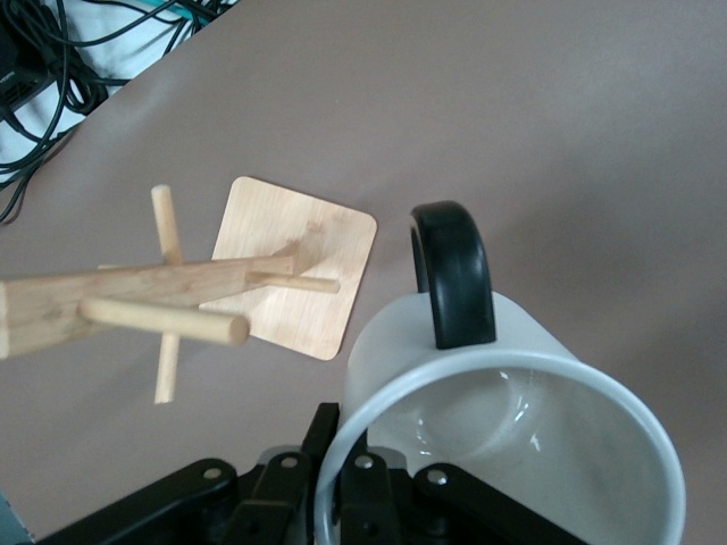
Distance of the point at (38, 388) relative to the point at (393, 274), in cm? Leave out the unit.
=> 44.9
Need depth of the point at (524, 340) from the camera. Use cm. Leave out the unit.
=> 11.9
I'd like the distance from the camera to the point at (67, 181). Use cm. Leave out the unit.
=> 49.9
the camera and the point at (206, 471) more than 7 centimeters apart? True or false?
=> true
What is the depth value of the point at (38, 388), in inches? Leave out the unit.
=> 20.6
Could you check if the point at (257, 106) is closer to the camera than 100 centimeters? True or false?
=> true
